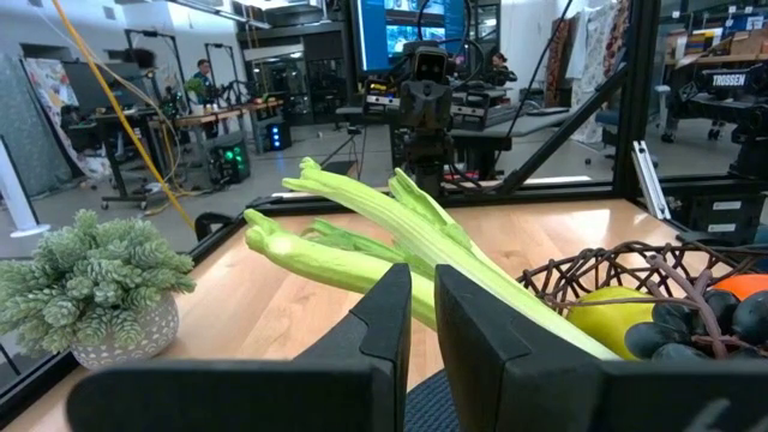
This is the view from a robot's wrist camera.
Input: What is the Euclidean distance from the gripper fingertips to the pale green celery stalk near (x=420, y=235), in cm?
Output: 8.3 centimetres.
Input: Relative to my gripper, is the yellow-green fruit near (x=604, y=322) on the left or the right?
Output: Right.
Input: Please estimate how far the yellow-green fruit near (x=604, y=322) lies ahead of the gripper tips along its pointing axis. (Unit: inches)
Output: 2.9 inches.
